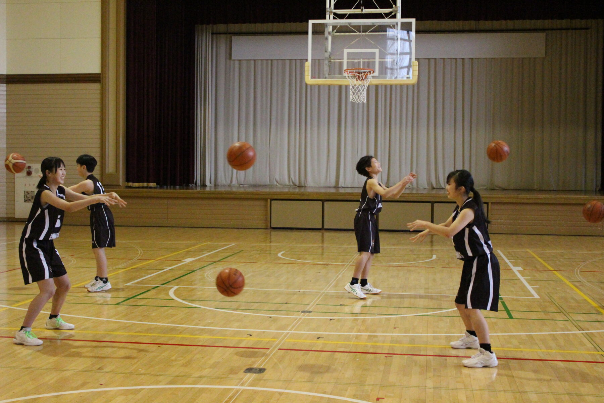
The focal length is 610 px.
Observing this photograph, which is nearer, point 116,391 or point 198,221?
point 116,391

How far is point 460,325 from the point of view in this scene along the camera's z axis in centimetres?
523

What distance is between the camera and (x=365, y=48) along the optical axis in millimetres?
11242

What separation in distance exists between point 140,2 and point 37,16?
237 centimetres

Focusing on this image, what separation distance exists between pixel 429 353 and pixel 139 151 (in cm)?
1116

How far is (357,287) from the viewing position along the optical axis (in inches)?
249

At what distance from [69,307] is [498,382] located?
13.0 ft

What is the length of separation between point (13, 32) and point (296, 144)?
781 cm

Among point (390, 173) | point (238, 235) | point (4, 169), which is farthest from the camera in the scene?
point (390, 173)

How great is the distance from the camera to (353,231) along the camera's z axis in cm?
1299

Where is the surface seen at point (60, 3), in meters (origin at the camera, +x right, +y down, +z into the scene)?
(-5.57, -4.55, 13.99)

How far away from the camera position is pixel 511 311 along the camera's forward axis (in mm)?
5723

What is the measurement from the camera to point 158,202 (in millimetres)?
13633

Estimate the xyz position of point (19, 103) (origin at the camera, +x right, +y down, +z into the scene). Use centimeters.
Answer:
(-659, -228, 1419)

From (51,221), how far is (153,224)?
9180mm

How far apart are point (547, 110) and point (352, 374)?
14.6 metres

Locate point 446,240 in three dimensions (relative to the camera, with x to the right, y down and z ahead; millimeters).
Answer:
(2768, 744, 11672)

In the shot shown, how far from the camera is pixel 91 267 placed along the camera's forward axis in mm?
8164

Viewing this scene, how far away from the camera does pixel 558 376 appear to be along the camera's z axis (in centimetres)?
391

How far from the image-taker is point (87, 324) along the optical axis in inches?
202

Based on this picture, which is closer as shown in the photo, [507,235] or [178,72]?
[507,235]

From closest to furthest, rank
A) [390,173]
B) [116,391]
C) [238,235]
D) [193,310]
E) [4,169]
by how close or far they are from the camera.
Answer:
[116,391] → [193,310] → [238,235] → [4,169] → [390,173]
